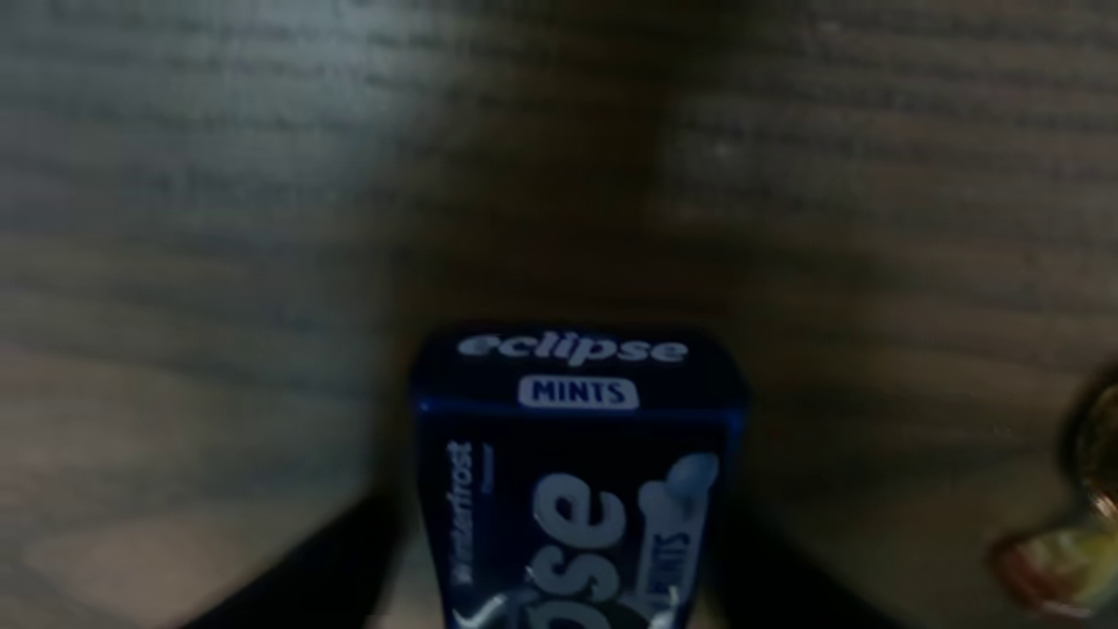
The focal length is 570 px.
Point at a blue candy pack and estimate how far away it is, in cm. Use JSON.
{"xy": [580, 420], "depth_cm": 6.3}
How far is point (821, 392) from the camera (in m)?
0.085
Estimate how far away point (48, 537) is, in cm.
9.6
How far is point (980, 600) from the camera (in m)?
0.102
